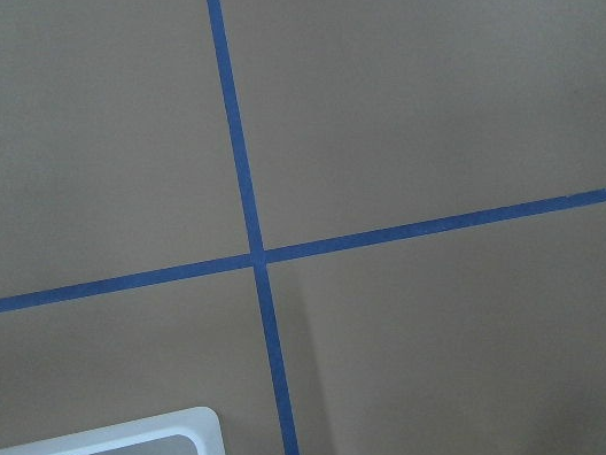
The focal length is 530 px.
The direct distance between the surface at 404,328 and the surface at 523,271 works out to 4 inches.
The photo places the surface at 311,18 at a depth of 16 inches.
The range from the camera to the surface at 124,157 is 15 inches.
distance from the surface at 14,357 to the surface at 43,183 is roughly 5 inches
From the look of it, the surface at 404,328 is 15 inches from the camera.
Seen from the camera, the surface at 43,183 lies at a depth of 15 inches.
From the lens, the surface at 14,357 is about 15 inches away.
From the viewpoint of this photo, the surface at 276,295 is 15 inches away.
